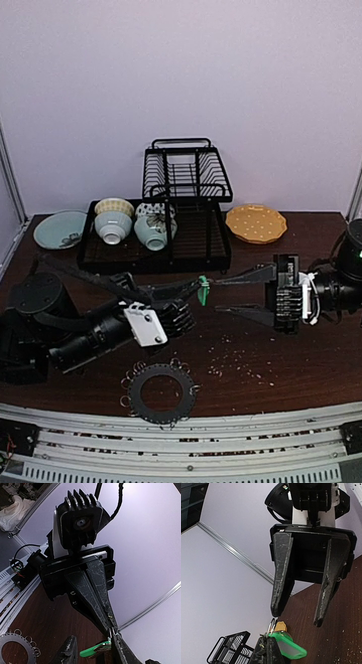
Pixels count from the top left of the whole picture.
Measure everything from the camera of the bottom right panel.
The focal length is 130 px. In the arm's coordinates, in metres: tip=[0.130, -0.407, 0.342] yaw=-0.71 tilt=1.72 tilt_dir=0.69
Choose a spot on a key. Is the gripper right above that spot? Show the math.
Key: pixel (291, 650)
Going straight down, the gripper lands at: (290, 655)
Offset right in the picture ≈ 0.002 m
Offset up in the picture ≈ 0.005 m
Picture right, in the arm's axes = (cos(yaw), sin(yaw)) = (cos(-0.71), sin(-0.71)) = (0.758, -0.652)
Picture up, in the arm's axes = (-sin(yaw), cos(yaw)) = (0.652, 0.758)
Move = offset right · picture right + offset up · picture up = 0.002 · (0.758, -0.652) + 0.005 · (0.652, 0.758) = (0.005, 0.002) m
Goal = tip + move = (0.130, -0.407) + (0.005, 0.002) = (0.135, -0.405) m
Distance to move = √(0.005² + 0.002²) = 0.005 m
Lined up (within 0.02 m)? 0.005 < 0.02, so yes
